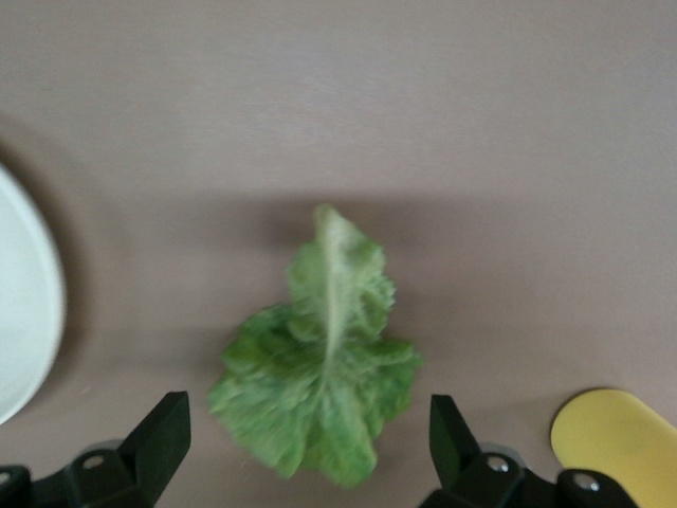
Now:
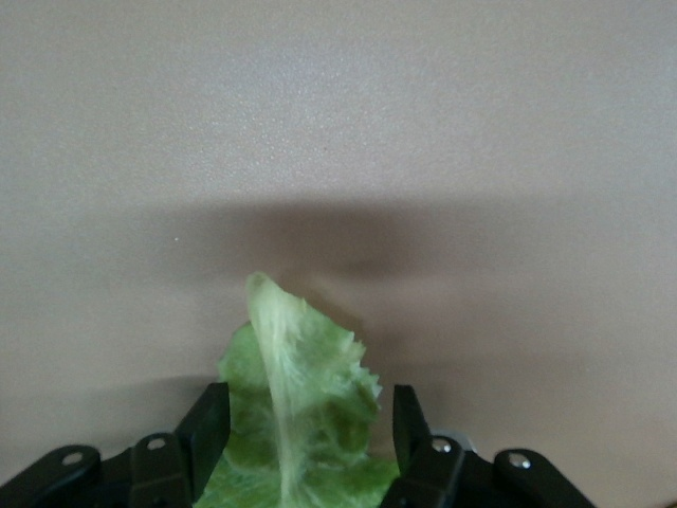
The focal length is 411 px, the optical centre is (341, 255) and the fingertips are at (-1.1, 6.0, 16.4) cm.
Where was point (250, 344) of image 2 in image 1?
[311, 255]
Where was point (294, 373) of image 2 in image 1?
[342, 270]
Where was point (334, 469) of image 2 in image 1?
[361, 343]
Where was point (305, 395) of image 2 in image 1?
[348, 286]
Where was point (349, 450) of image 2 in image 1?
[373, 327]
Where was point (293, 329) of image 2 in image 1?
[345, 242]
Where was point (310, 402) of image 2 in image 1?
[350, 292]
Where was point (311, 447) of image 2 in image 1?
[348, 323]
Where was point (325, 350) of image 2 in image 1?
[362, 258]
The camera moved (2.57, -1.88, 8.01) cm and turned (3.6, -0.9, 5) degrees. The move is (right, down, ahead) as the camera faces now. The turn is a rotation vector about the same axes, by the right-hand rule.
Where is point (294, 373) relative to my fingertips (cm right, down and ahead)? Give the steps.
Match in image 1: (342, 270)
Lens distortion: small
With the camera's turn undone = (342, 270) rotated by (-3.6, 0.9, -5) degrees = (351, 295)
Parallax in y = 295 - 373 = -78 px
Pixels from centre = 295 - 255 = 40 px
Depth = (focal length * move down - pixels from centre * move ahead) / parallax = (411 * (-1.88) - 40 * 8.01) / (-78) = (-772.68 - 320.4) / (-78) = -1093.08 / (-78) = 14.0 cm
Right of the camera = (x - centre x) * depth / focal length = (294 - 341) * 14.0 / 411 = -1.6 cm
Down from the camera = (y - centre y) * depth / focal length = (373 - 255) * 14.0 / 411 = 4.0 cm
From the fingertips = (right, down, depth) - fingertips = (-1.6, 4.0, 14.0) - (-1.1, 6.0, 16.4) = (-0.5, -2.0, -2.4) cm
Between the fingers? no
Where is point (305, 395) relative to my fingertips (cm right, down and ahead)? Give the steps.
Match in image 1: (348, 286)
Lens distortion: small
With the camera's turn undone = (348, 286) rotated by (-3.6, 0.9, -5) degrees = (358, 311)
Parallax in y = 311 - 395 = -84 px
Pixels from centre = 311 - 255 = 56 px
Depth = (focal length * move down - pixels from centre * move ahead) / parallax = (411 * (-1.88) - 56 * 8.01) / (-84) = (-772.68 - 448.56) / (-84) = -1221.24 / (-84) = 14.5 cm
Right of the camera = (x - centre x) * depth / focal length = (305 - 341) * 14.5 / 411 = -1.3 cm
Down from the camera = (y - centre y) * depth / focal length = (395 - 255) * 14.5 / 411 = 4.9 cm
From the fingertips = (right, down, depth) - fingertips = (-1.3, 4.9, 14.5) - (-1.1, 6.0, 16.4) = (-0.2, -1.1, -1.9) cm
Between the fingers? maybe
